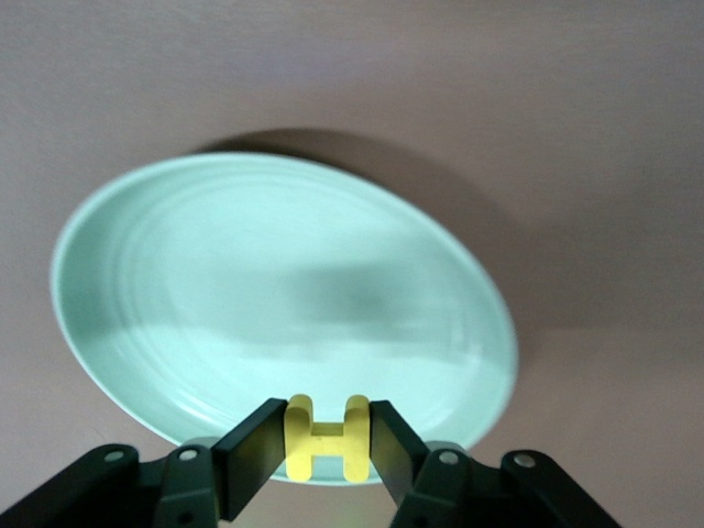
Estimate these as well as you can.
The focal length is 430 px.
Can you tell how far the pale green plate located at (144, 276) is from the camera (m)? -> 0.194
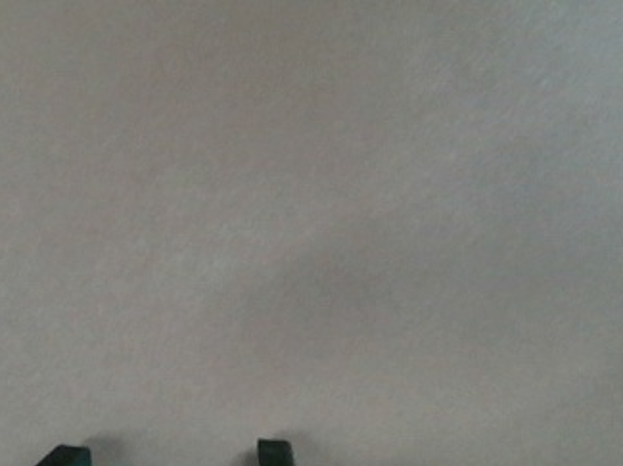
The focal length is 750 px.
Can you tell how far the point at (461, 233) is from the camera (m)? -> 0.179
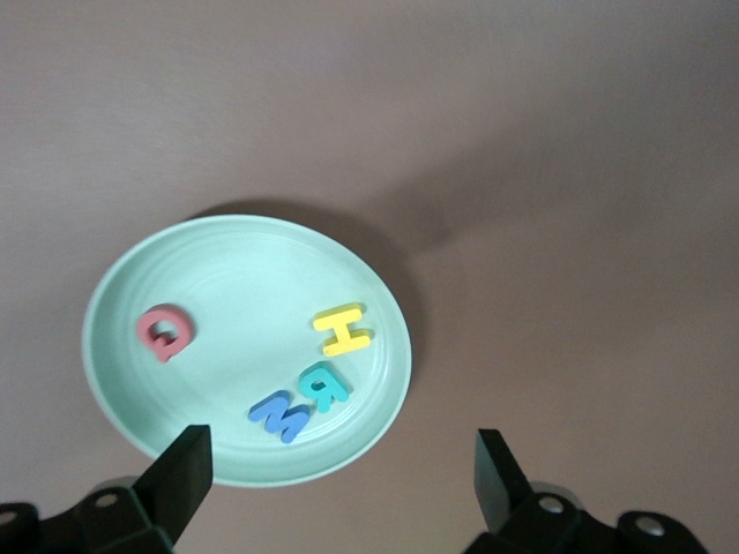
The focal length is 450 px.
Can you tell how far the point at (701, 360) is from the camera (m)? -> 0.333
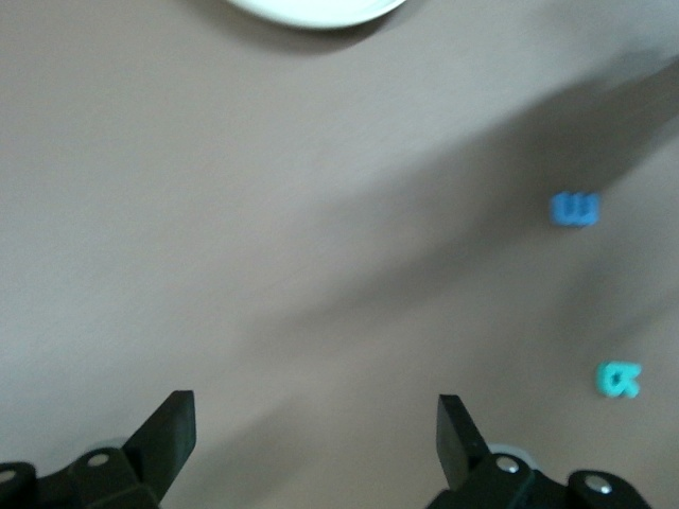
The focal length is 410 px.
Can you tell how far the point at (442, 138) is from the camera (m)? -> 0.299
